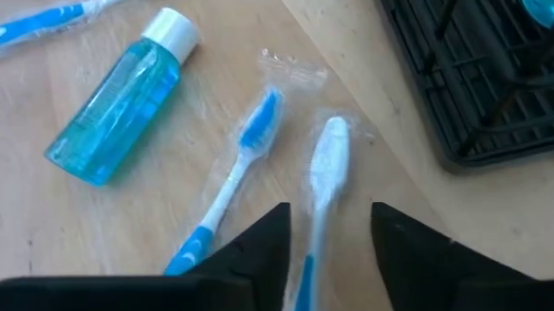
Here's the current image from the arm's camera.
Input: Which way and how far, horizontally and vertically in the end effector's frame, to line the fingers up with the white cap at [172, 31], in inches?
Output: To line the gripper up with the white cap at [172, 31] in its own frame, it should move 2.9 in to the left and 2.5 in up.
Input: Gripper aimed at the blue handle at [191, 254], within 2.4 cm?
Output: No
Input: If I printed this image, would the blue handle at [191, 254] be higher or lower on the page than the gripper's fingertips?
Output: In the image, the blue handle at [191, 254] appears lower than the gripper's fingertips.
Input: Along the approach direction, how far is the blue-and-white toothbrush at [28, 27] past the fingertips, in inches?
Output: The blue-and-white toothbrush at [28, 27]: 4.3 in.
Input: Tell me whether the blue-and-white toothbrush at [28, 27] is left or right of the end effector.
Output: Looks like left.
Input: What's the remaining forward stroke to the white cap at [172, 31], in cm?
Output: 6.3 cm.
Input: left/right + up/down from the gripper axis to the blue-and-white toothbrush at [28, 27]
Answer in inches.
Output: It's 7.1 in to the left and 2.7 in up in the gripper's frame.
